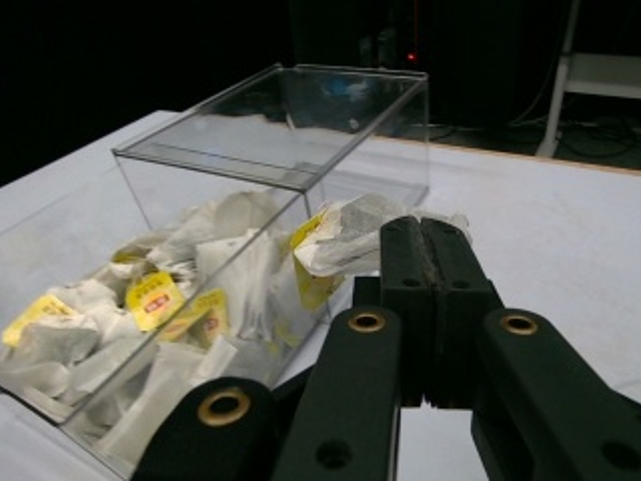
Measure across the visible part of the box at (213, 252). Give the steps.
Actual size ≈ 31.7 cm
Endpoints: (10, 394), (426, 104)
Size in the image = sqrt((426 - 10)^2 + (394 - 104)^2) = 507 px
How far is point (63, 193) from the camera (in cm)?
47.7
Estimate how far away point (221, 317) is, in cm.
23.6
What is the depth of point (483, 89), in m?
1.614
